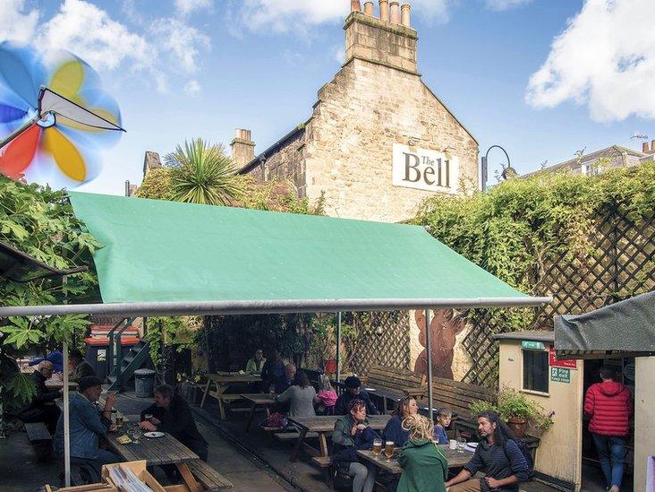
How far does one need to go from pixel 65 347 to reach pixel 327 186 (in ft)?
35.9

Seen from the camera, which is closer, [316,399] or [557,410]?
[557,410]

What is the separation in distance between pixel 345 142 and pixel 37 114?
12.3 metres

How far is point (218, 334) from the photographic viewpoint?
42.2ft

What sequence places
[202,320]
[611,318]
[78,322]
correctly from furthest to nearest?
1. [202,320]
2. [78,322]
3. [611,318]

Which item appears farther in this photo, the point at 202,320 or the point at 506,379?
the point at 202,320

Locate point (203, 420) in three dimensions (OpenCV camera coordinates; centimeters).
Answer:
(-220, 311, 1050)

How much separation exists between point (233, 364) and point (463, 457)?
8056 mm

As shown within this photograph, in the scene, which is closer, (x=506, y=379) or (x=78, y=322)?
(x=78, y=322)

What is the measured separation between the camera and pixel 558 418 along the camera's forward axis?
6607 millimetres

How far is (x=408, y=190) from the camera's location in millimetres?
16510

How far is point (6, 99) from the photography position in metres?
4.40

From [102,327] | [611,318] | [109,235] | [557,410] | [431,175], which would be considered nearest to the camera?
[611,318]

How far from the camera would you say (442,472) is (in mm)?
4537

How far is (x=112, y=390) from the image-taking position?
14048 mm

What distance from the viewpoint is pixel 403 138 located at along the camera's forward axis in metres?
16.4

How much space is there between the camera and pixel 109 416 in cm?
668

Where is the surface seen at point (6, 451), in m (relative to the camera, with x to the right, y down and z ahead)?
(-4.43, 2.84, 8.32)

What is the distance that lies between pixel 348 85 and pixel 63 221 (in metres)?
11.6

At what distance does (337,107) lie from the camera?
1537 cm

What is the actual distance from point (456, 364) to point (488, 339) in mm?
979

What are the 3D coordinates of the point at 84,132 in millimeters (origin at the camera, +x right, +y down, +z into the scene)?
(-1824, -857, 4493)

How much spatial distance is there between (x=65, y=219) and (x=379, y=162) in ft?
38.4
